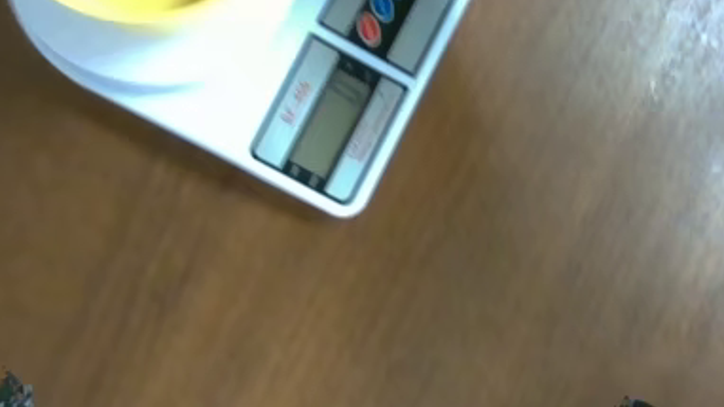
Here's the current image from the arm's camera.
Operator: What is the distance between the surface at <491, 125> and the surface at <201, 118>, measured point to point, in inches?
Robot: 5.9 inches
Operator: Please compute the straight-line distance between the surface at <158, 394> and the surface at <461, 57>. Give it in inches.
Robot: 9.2 inches
Operator: Tell me: the surface at <461, 57> or the surface at <65, 38>, which is nearer the camera?
Robot: The surface at <65, 38>
Operator: From this vantage point, how far off is the surface at <158, 394>, in inches?
Robot: 11.8 inches
Operator: Can you estimate how far the surface at <65, 38> is from the surface at <199, 112>, in inches?
Robot: 2.7 inches
Operator: What is the depth value of the surface at <199, 112>, in inches?
Robot: 11.5 inches
